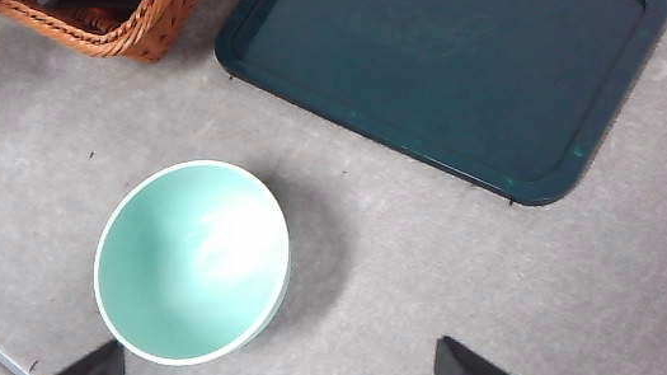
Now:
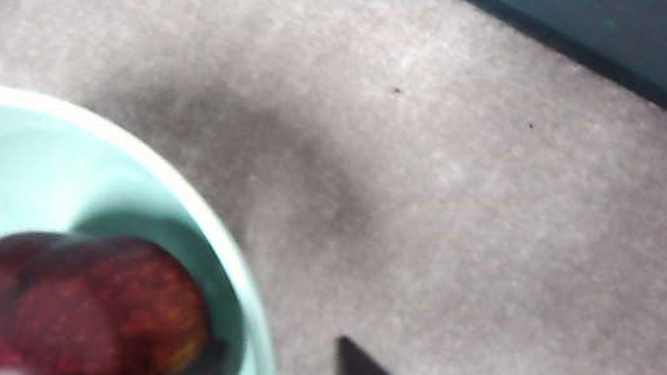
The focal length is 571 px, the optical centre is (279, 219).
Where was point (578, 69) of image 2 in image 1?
[413, 160]
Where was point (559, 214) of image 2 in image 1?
[408, 213]
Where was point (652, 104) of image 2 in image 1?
[441, 171]
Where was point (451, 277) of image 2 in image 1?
[368, 241]
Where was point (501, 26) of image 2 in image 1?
[383, 146]
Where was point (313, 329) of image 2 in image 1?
[312, 267]
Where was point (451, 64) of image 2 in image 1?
[365, 161]
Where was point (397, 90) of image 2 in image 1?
[344, 172]
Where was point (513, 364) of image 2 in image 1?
[394, 273]
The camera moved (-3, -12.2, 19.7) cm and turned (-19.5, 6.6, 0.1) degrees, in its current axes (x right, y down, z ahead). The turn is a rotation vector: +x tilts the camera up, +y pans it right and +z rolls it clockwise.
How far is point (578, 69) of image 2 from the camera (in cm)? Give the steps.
Match in image 1: (413, 160)
Lens distortion: small
Corrected for the turn = (413, 160) rotated by (19.5, -6.6, -0.1) degrees = (354, -49)
Shift in x = 354 − 578 = -224 px
Pixels from centre = 354 − 279 = 75 px
Depth = (focal length × move right − pixels from centre × move ahead) ÷ shift = (571 × (-3) − 75 × 19.7) ÷ (-224) = (-1713 − 1477.5) ÷ (-224) = -3190.5 ÷ (-224) = 14.2 cm
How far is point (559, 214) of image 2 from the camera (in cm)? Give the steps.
Match in image 1: (408, 213)
Lens distortion: small
Corrected for the turn = (408, 213) rotated by (19.5, -6.6, -0.1) degrees = (346, 12)
Shift in x = 346 − 559 = -213 px
Pixels from centre = 346 − 279 = 67 px
Depth = (focal length × move right − pixels from centre × move ahead) ÷ shift = (571 × (-3) − 67 × 19.7) ÷ (-213) = (-1713 − 1319.9) ÷ (-213) = -3032.9 ÷ (-213) = 14.2 cm
